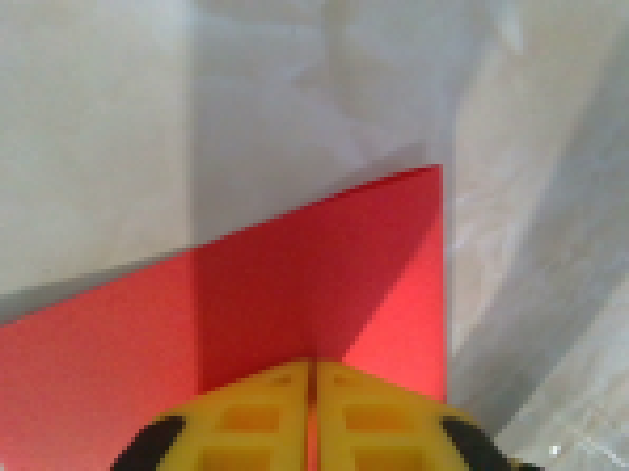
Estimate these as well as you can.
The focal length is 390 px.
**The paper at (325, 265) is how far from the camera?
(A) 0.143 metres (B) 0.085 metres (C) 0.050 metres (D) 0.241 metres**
(B)

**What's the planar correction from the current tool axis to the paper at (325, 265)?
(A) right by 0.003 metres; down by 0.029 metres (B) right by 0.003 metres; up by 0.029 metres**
(B)

